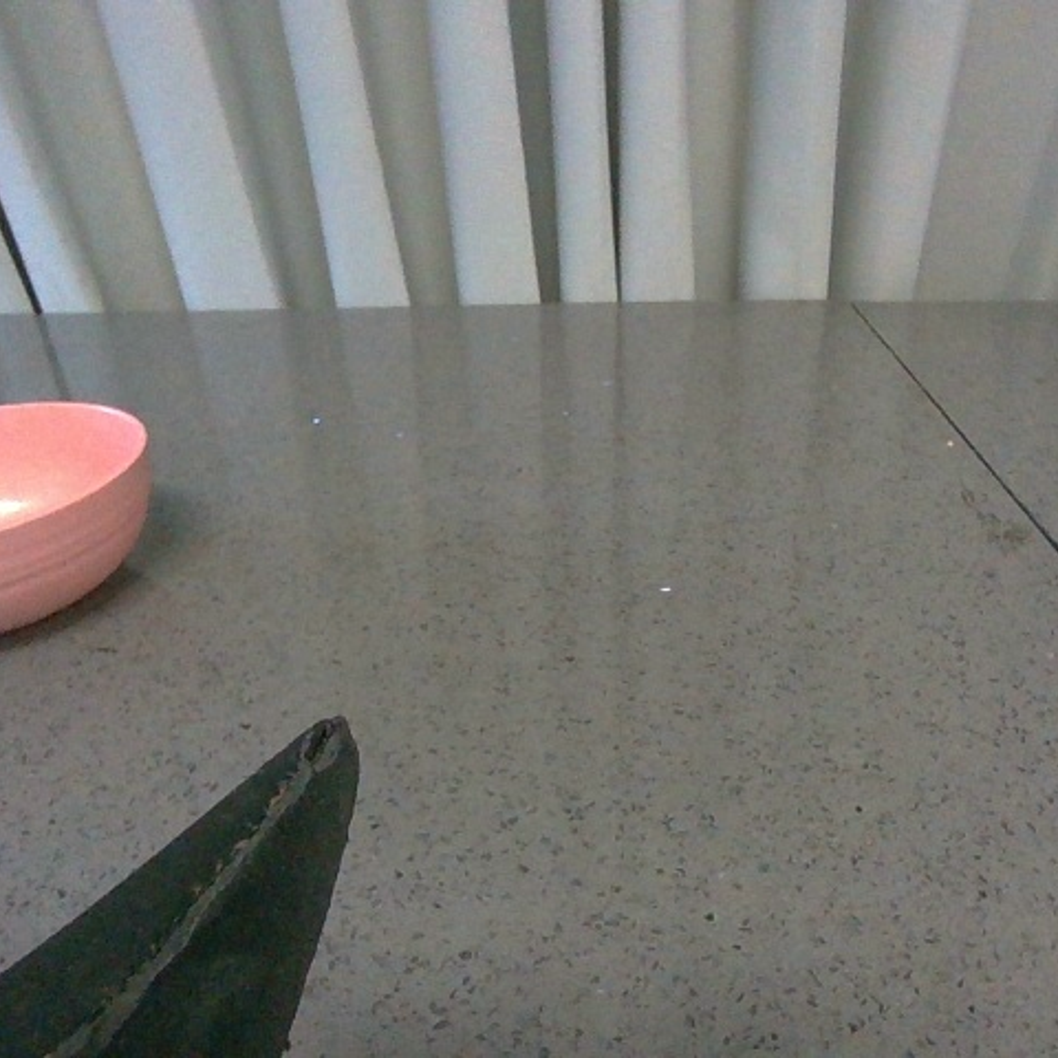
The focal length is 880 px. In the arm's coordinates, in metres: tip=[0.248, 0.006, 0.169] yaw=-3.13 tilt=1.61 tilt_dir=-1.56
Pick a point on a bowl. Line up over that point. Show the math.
Bowl: pixel (7, 501)
Spot straight below the gripper: below the image
Error right in the image ≈ -0.277 m
Error up in the image ≈ 0.265 m
Image right, in the arm's axes = (cos(yaw), sin(yaw)) = (cos(-3.13), sin(-3.13)) = (-1.000, -0.012)
Image up, in the arm's axes = (-sin(yaw), cos(yaw)) = (0.012, -1.000)
Move = error right × image right + error up × image up = -0.277 × (-1.000, -0.012) + 0.265 × (0.012, -1.000) = (0.280, -0.262) m
Target = tip + move = (0.248, 0.006) + (0.280, -0.262) = (0.528, -0.256) m
Distance to move = √(0.280² + (-0.262)²) = 0.383 m
Lined up before moving (within 0.02 m)? 0.383 ≥ 0.02, so no
